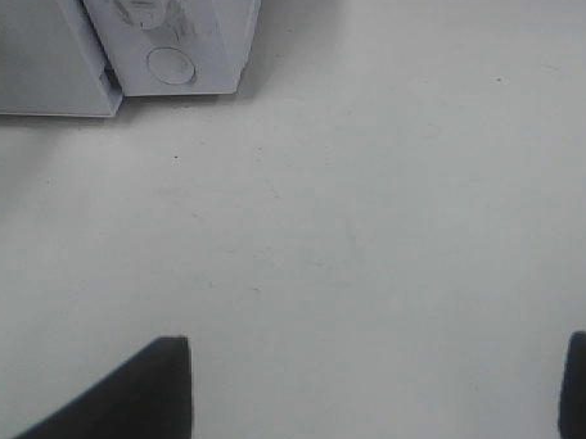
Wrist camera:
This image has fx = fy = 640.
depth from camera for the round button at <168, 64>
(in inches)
The depth is 19.6 in.
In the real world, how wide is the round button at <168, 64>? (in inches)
Looks like 1.4 in.
